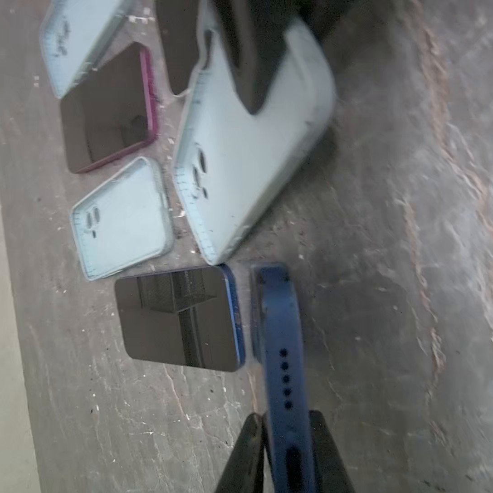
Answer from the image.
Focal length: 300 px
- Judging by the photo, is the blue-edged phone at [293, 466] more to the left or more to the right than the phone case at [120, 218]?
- right
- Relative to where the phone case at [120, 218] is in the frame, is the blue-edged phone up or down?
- down
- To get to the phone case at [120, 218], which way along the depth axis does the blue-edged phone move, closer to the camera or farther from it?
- farther
